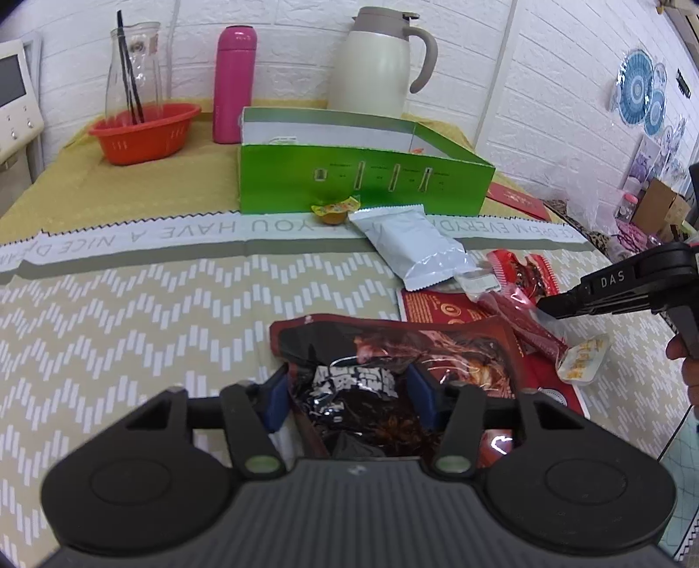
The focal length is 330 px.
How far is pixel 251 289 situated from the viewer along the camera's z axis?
21.0 centimetres

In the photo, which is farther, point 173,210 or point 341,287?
point 173,210

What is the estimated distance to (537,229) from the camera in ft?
1.30

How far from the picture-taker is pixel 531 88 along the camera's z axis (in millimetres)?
609

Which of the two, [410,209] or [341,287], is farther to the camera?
[410,209]

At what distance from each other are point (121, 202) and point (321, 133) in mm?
294

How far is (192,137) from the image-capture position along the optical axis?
445mm

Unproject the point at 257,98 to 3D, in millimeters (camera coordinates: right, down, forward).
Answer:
(-182, -339, 487)

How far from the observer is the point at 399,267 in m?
0.24

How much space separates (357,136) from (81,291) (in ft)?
1.38

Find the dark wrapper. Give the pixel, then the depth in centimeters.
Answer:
(371, 393), 13.3 centimeters

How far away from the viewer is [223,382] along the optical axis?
15.4 cm

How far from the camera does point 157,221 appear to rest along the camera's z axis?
25.0 centimetres

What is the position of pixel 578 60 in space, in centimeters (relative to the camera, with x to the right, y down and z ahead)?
(59.5, -62.6, 56.4)

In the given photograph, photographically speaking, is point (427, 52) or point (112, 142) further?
point (427, 52)

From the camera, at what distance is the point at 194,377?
0.15 m

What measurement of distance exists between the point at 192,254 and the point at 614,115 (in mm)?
1224

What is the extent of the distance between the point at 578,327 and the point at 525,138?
0.67 m
